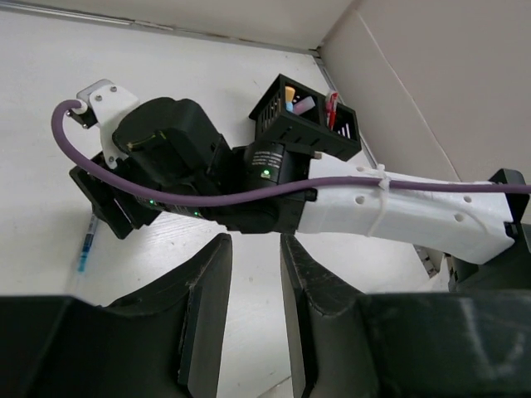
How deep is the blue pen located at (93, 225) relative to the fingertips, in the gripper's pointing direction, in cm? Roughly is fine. 17cm
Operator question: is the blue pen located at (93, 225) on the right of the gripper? no
